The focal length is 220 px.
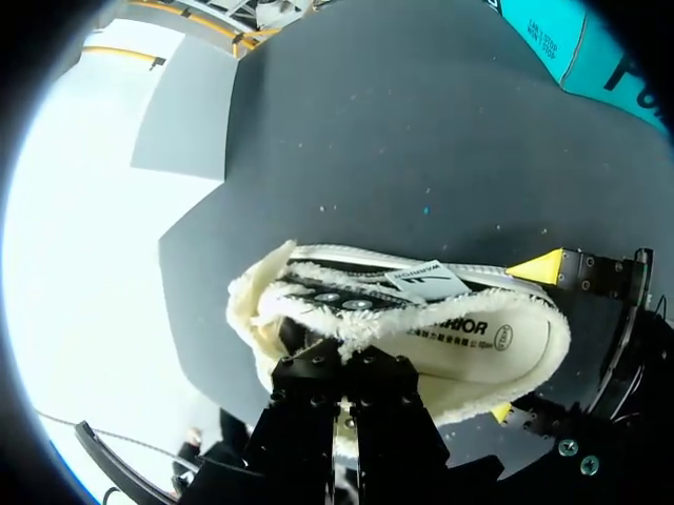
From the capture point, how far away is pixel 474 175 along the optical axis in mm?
131

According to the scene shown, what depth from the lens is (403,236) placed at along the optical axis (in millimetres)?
159

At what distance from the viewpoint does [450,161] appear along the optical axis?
0.138 meters

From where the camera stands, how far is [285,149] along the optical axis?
8.22 inches

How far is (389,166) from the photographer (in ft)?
0.527

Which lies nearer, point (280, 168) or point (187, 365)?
point (280, 168)

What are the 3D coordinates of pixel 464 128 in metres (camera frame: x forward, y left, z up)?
(0.129, -0.092, 0.099)

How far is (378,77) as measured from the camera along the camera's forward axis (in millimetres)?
156

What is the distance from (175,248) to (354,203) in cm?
39.8

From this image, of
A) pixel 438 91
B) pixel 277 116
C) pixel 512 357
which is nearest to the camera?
pixel 512 357

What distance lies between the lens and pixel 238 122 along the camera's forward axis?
0.823ft

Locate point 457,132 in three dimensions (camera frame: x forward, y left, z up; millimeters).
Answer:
(132, -86, 96)

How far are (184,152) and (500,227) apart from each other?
33.4 centimetres

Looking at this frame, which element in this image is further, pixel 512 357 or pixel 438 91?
pixel 438 91

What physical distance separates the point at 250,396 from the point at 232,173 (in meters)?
0.327

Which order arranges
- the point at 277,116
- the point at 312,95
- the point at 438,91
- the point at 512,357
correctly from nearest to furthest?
1. the point at 512,357
2. the point at 438,91
3. the point at 312,95
4. the point at 277,116

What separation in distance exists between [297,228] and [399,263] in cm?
10.1

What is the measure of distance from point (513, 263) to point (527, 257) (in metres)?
0.012

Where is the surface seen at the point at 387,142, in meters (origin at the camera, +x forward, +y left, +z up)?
(0.160, -0.035, 0.094)

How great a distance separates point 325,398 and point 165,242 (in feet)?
1.728

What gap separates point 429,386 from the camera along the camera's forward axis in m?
0.118

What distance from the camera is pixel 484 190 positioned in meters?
0.128

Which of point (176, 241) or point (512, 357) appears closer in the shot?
point (512, 357)
